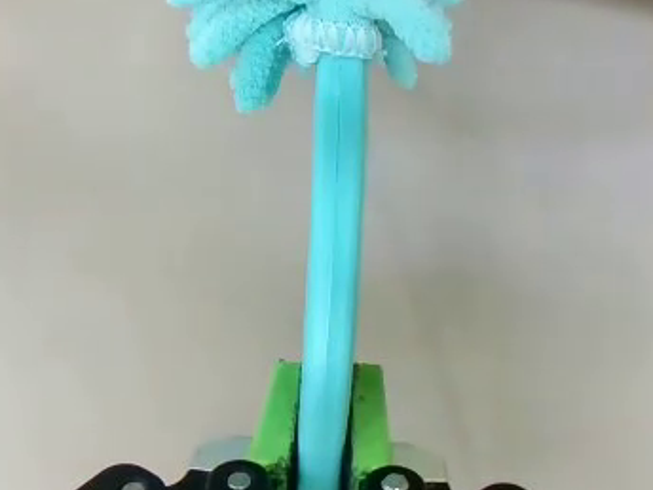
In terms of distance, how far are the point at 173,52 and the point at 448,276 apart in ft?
0.660

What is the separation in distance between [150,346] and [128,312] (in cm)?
2.5

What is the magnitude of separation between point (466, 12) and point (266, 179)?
0.142 meters

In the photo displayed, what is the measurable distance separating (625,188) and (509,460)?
161 millimetres

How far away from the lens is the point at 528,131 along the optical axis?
0.346 meters

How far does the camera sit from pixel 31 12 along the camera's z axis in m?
0.398

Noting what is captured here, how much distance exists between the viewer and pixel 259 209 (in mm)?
381

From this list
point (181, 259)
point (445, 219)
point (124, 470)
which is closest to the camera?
point (124, 470)

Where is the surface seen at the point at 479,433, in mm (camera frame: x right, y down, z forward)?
(86, 105, 368)

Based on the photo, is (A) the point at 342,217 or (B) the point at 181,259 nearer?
(A) the point at 342,217

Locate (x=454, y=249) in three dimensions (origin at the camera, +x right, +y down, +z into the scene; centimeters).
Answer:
(6.8, 0.3, 36.1)

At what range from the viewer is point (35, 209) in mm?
412

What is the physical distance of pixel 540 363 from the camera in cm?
35.7

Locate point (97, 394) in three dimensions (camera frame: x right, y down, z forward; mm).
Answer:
(-145, 97, 416)

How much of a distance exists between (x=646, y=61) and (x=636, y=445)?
0.209 m

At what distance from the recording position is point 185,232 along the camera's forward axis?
0.391 metres

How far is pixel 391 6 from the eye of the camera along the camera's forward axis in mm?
130

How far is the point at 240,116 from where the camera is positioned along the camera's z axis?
1.238 feet

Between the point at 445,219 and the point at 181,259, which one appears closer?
the point at 445,219

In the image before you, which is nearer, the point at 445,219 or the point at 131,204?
the point at 445,219

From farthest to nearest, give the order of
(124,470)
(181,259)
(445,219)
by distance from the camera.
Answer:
(181,259)
(445,219)
(124,470)

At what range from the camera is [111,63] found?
390mm

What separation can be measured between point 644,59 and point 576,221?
0.094 metres
